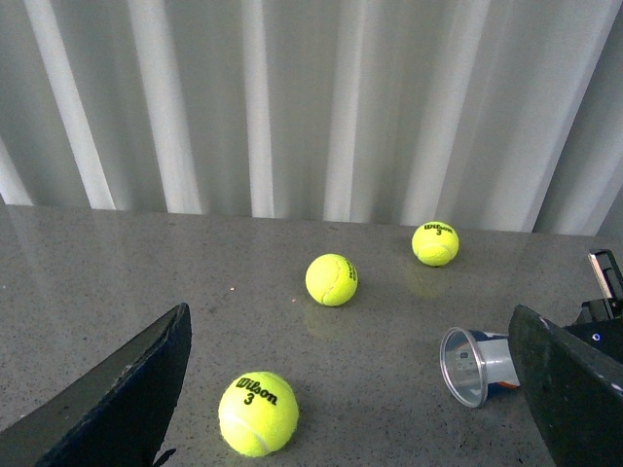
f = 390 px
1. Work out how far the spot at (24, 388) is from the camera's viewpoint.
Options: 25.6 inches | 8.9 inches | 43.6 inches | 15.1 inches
15.1 inches
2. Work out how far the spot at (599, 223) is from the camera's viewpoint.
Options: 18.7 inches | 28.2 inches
28.2 inches
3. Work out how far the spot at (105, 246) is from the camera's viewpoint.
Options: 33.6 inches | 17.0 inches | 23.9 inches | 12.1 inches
23.9 inches
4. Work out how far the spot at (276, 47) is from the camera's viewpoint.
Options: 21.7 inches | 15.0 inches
21.7 inches
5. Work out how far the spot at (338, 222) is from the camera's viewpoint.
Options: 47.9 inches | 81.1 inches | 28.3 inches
28.3 inches
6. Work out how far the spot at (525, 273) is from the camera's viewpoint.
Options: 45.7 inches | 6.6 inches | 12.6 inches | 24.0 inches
24.0 inches
